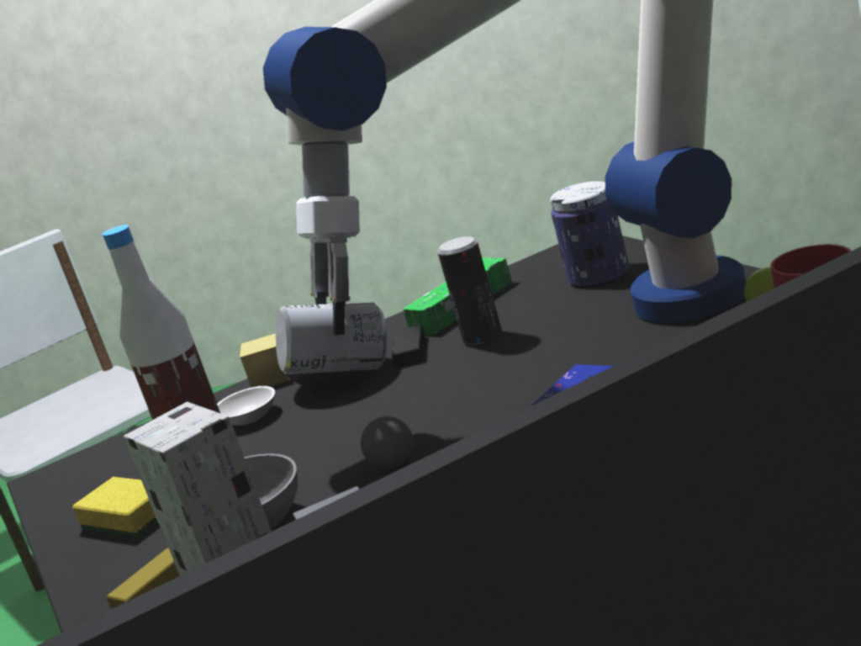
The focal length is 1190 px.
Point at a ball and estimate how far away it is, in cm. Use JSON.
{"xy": [387, 442], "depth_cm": 124.0}
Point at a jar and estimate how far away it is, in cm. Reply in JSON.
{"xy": [588, 235], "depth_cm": 158.0}
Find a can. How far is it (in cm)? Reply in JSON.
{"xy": [469, 291], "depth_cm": 149.9}
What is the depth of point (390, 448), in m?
1.24
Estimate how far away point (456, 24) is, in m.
1.27
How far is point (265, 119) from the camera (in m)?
3.76
